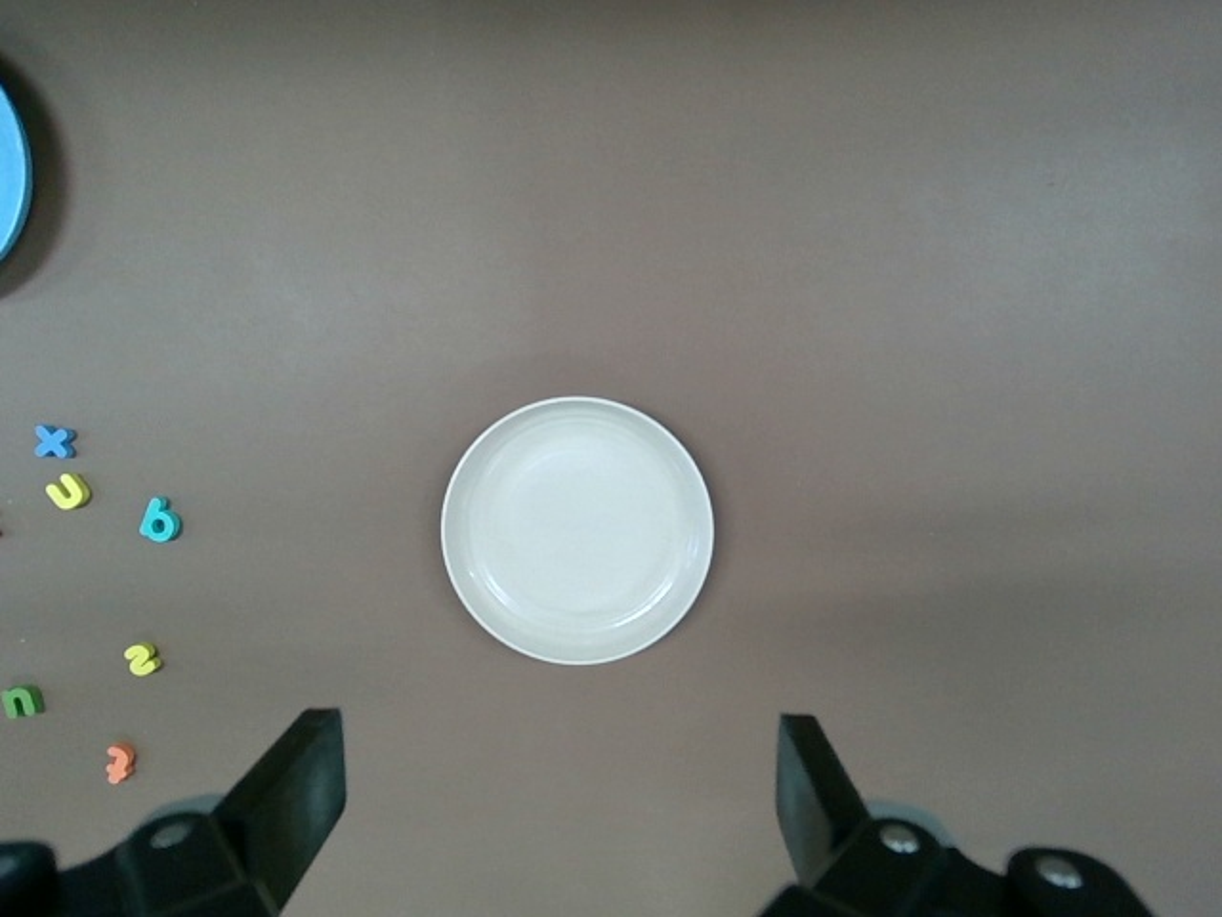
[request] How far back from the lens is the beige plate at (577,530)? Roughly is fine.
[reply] 56 centimeters
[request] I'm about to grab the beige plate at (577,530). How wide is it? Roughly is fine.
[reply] 20 centimeters
